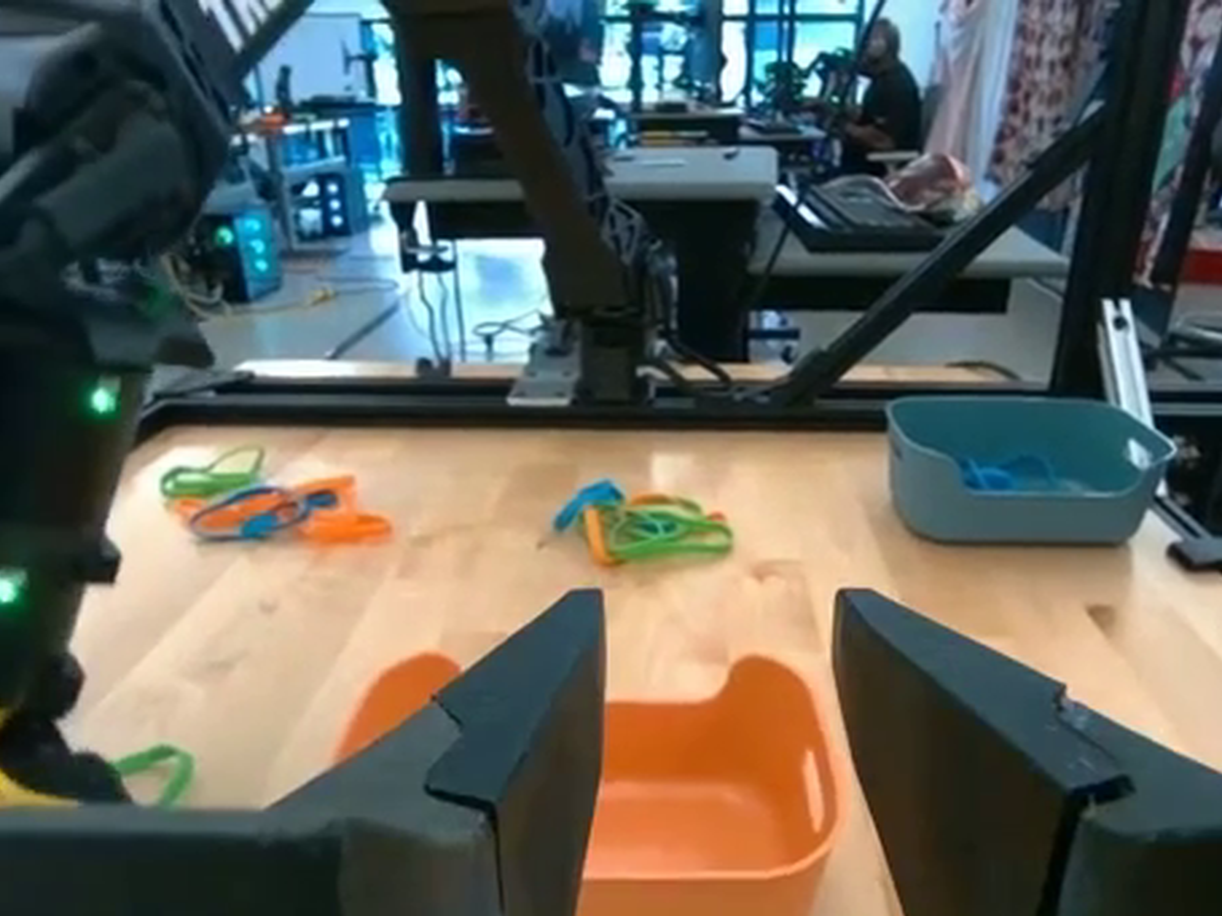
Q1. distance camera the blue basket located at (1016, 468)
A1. The blue basket located at (1016, 468) sits about 57.7 centimetres away.

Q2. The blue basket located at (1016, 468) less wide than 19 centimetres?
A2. Yes.

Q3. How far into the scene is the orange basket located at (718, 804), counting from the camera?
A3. 32.3 centimetres, roughly.

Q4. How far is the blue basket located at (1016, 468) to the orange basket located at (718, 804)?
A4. My estimate is 36.1 centimetres.

